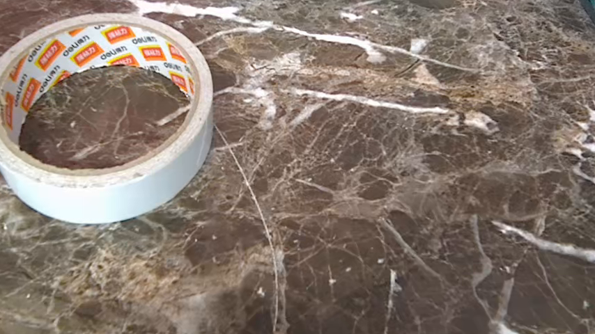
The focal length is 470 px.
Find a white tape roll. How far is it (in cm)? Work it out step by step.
Pixel: (90, 42)
Edges: (94, 14), (94, 223)
Span in pixels = 223 - 14 = 209 px
Physical span ≈ 9.2 cm
Depth = focal length · physical span / span in pixels = 470 · 9.2 / 209 = 20.7 cm
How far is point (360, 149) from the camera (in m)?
0.220
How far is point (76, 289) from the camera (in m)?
0.168
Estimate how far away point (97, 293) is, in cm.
16.9
